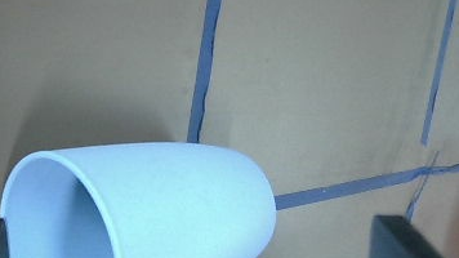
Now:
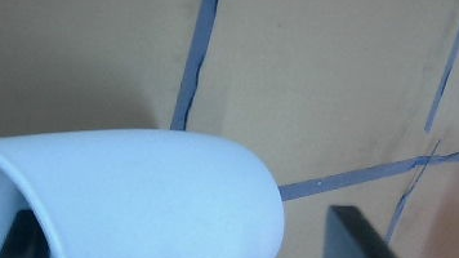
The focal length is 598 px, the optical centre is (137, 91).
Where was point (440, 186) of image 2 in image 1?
[448, 195]
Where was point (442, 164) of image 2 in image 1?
[446, 174]
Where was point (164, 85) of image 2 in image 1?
[177, 113]
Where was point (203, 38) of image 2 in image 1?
[204, 74]
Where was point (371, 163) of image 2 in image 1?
[372, 173]
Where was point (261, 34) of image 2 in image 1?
[252, 68]
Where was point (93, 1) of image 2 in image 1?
[117, 53]
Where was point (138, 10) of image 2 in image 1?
[151, 57]
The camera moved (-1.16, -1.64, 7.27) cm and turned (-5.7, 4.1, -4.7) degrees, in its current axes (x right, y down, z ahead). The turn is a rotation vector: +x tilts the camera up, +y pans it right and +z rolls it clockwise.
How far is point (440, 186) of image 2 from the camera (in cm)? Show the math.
Match in image 1: (448, 195)
Lens distortion: small
Without the rotation = (448, 195) rotated by (5.7, -4.1, 4.7) degrees = (385, 154)
Disparity in x = 385 - 440 = -55 px
Pixels from centre = 385 - 137 = 248 px
Depth = (focal length * move right - pixels from centre * move ahead) / disparity = (598 * (-1.16) - 248 * 7.27) / (-55) = (-693.68 - 1802.96) / (-55) = -2496.64 / (-55) = 45.4 cm
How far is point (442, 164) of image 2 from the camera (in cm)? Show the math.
Match in image 1: (446, 174)
Lens distortion: small
Without the rotation = (446, 174) rotated by (5.7, -4.1, 4.7) degrees = (386, 134)
Disparity in x = 386 - 442 = -56 px
Pixels from centre = 386 - 137 = 249 px
Depth = (focal length * move right - pixels from centre * move ahead) / disparity = (598 * (-1.16) - 249 * 7.27) / (-56) = (-693.68 - 1810.23) / (-56) = -2503.91 / (-56) = 44.7 cm
